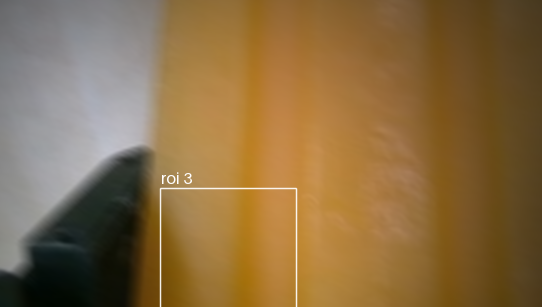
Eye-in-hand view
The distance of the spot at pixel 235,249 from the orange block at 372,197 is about 2 centimetres.
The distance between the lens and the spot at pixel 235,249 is 8 centimetres.
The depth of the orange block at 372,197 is 7 centimetres.
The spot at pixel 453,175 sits 8 centimetres from the camera.
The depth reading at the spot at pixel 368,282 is 7 centimetres.
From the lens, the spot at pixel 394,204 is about 7 centimetres away.
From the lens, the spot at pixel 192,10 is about 8 centimetres away.
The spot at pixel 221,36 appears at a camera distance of 8 centimetres.
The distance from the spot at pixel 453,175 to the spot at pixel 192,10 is 5 centimetres.
